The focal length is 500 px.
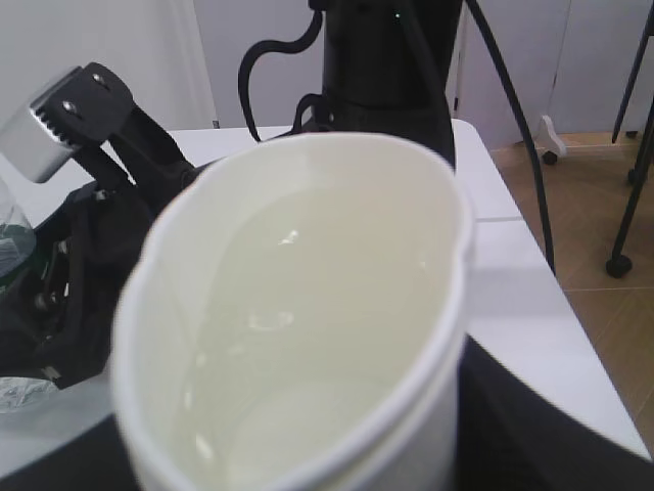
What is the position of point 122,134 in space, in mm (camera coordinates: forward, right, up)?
(219, -89, 41)

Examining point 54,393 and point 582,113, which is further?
point 582,113

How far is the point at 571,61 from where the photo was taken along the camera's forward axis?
1.67 m

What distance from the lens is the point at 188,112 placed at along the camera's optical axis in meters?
1.39

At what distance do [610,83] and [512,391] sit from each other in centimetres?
198.0

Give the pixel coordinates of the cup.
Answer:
(308, 205)

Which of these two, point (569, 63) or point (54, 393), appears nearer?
point (54, 393)

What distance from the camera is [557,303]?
0.30 meters

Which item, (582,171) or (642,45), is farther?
(582,171)

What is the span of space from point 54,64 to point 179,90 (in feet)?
1.83

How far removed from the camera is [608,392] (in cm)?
25.1

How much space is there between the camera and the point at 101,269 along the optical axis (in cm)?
21.5

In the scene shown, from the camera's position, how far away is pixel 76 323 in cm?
20.2

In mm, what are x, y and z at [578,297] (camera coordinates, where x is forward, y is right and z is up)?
(1260, 626, -170)

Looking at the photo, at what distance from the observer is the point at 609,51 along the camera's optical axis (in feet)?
5.48

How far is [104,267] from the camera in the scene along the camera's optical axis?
0.21 metres

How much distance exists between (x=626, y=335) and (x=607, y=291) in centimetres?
14.4

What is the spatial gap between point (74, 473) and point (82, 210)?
0.591 feet
